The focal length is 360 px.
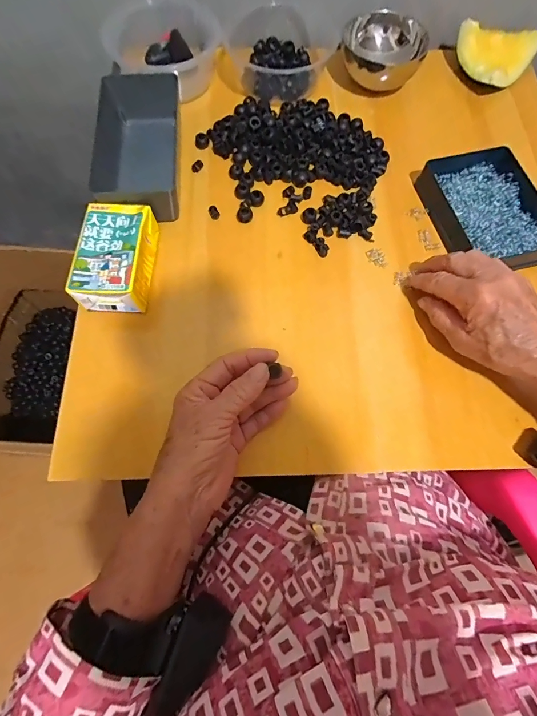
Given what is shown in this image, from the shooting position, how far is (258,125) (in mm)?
440

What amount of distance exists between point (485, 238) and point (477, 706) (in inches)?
15.92

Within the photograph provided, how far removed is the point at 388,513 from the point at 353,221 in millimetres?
302

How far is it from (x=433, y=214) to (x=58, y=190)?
2.401 ft

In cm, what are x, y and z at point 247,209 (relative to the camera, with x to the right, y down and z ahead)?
(-2.4, -17.2, 41.3)

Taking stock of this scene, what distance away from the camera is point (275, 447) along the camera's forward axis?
12.72 inches

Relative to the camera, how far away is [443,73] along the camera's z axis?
1.669 feet

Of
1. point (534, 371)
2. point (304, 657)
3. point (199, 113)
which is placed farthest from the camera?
point (199, 113)

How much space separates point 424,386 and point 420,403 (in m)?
0.018

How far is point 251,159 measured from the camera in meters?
0.441

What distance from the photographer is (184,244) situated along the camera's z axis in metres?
0.402

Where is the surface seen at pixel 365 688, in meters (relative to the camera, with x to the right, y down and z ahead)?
(0.047, 0.158, 0.171)

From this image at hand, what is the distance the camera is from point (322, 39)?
0.499 meters

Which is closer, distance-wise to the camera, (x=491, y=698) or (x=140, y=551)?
(x=491, y=698)

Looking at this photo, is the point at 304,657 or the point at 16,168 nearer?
the point at 304,657

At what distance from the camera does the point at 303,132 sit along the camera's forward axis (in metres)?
0.443

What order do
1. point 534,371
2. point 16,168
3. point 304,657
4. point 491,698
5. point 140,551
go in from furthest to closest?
point 16,168
point 534,371
point 140,551
point 304,657
point 491,698

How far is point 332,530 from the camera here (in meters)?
0.275

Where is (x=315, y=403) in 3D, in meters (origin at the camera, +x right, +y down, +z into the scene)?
(0.044, 0.043, 0.334)

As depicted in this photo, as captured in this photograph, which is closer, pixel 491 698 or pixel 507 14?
pixel 491 698

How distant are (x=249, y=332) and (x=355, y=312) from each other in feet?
0.375

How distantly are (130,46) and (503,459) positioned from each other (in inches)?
26.91

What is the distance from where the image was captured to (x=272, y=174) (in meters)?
0.429
